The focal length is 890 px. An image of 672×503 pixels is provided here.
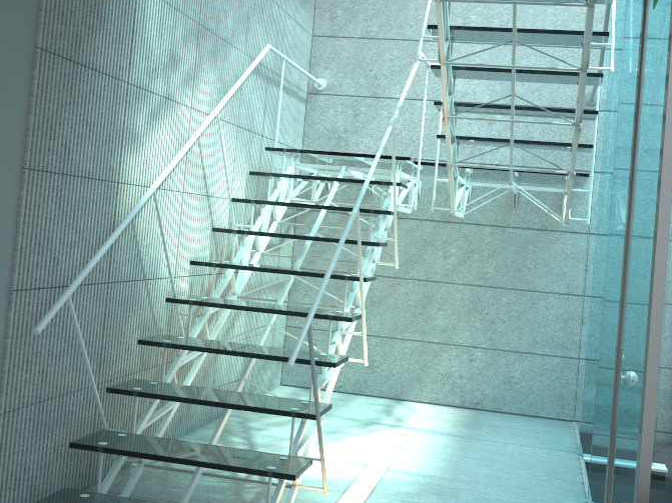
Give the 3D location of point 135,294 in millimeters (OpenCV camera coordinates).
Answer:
(-854, 181, 3841)

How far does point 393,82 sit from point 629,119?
2915 millimetres

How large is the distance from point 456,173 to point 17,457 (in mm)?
2762

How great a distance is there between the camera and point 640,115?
2.78 metres

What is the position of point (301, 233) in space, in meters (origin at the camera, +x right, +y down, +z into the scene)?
(-0.23, -0.13, 6.12)

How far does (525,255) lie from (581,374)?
95 centimetres

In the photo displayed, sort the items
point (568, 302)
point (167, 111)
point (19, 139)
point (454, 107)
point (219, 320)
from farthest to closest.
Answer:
point (568, 302) → point (454, 107) → point (219, 320) → point (167, 111) → point (19, 139)

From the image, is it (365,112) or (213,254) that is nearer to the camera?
(213,254)

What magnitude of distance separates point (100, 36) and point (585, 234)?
351 centimetres

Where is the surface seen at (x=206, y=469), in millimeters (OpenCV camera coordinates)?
(-565, 955, 3985)

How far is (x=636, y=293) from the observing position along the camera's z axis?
2.51 m

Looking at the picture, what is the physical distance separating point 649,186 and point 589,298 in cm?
265

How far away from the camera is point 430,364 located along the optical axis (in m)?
5.92

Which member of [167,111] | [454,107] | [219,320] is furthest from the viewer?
[454,107]

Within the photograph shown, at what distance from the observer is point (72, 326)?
3.36 meters

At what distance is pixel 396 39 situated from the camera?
19.6 feet

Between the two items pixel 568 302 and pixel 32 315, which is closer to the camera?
pixel 32 315

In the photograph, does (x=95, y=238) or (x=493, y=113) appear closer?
(x=95, y=238)

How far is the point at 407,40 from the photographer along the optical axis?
19.5ft

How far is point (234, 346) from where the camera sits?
3.70 metres

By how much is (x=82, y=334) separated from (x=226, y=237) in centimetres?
151

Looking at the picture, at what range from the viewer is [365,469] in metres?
4.19

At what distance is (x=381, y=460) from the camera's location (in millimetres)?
4375
